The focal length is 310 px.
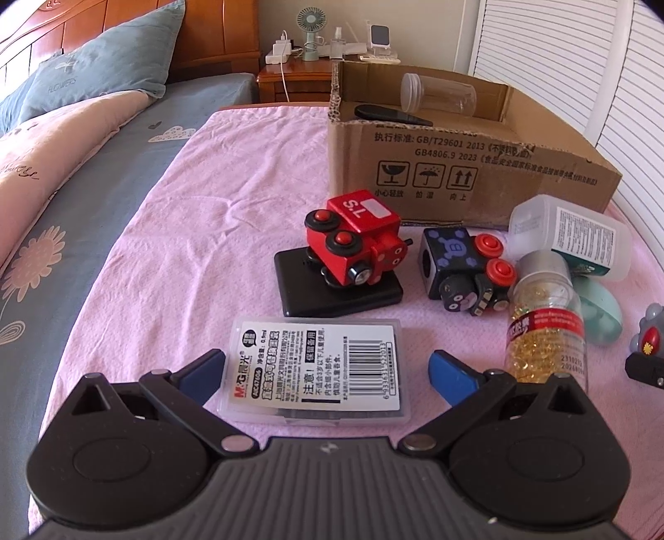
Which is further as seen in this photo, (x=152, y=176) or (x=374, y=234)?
(x=152, y=176)

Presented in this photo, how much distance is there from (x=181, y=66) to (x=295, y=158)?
94.7cm

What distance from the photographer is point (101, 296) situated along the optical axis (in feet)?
0.573

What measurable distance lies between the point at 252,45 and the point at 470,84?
84.0 centimetres

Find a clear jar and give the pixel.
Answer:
(439, 94)

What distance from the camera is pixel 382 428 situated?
13.1 cm

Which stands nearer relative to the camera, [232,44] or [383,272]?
[383,272]

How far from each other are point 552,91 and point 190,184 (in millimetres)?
897

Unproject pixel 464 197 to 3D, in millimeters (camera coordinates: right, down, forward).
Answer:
(95, -57, 198)

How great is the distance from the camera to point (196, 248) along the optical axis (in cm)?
20.2

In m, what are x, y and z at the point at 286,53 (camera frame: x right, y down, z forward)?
(-0.137, -0.743, 0.819)

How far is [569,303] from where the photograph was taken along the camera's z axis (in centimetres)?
12.3

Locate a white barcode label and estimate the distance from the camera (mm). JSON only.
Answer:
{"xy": [317, 369], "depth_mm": 141}

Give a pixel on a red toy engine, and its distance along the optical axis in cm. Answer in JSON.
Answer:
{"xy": [356, 241], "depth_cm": 15.3}

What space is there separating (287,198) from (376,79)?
0.238m

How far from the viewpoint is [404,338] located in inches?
6.36

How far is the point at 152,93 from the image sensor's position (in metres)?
0.652

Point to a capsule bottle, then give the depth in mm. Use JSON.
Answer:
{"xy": [544, 327], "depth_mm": 118}

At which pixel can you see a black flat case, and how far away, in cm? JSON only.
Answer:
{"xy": [336, 290], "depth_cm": 17.0}

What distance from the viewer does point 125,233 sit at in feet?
0.697

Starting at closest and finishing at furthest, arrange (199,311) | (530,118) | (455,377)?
(455,377), (199,311), (530,118)

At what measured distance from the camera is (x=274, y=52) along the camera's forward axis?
81.6cm

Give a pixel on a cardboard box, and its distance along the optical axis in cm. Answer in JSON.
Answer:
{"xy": [456, 165], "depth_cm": 17.8}
